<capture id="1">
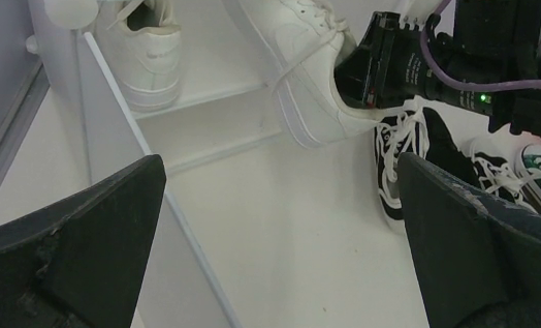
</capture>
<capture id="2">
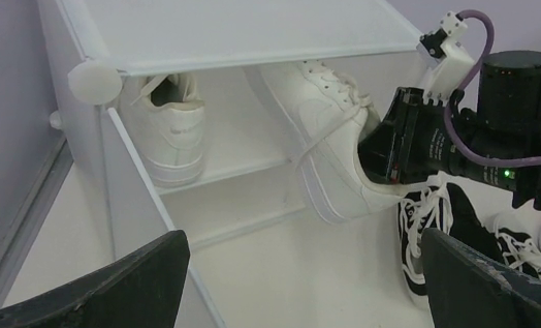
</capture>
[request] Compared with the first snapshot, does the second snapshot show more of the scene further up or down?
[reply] up
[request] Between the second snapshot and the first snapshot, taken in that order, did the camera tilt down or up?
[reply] down
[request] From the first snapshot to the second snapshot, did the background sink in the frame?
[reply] yes
